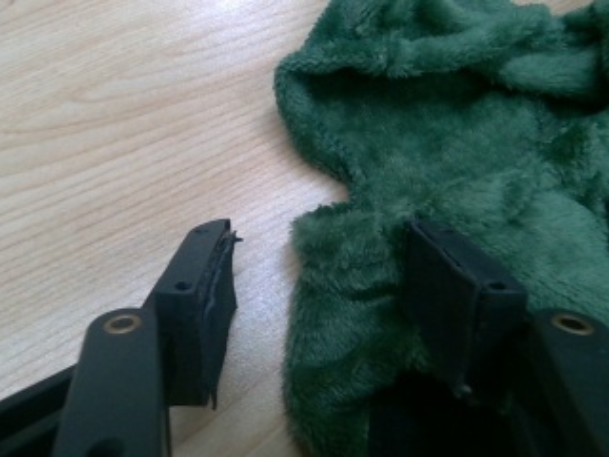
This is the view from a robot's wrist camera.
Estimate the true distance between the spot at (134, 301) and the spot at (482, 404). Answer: 0.082 m
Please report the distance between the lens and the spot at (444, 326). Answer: 0.074 m
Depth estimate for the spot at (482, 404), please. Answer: 0.072 m
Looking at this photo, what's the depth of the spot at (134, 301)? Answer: 0.105 m
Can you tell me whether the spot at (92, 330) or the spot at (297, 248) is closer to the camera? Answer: the spot at (92, 330)
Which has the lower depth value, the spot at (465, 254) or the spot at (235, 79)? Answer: the spot at (465, 254)
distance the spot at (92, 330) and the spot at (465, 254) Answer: 0.064 m
